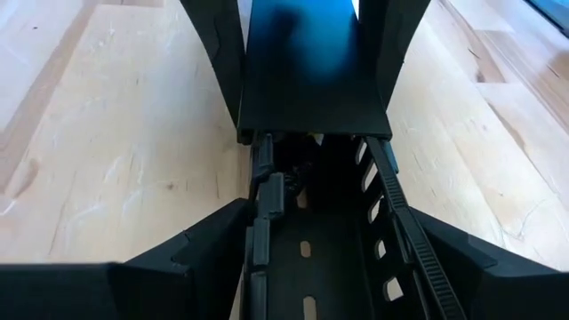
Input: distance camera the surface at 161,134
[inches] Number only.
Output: 5.7
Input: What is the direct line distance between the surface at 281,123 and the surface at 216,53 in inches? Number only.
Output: 1.6
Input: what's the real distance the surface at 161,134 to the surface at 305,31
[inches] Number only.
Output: 3.4
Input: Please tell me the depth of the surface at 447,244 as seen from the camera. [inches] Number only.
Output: 2.7
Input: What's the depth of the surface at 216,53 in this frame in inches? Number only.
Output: 4.3
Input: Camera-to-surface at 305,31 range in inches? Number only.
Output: 4.8
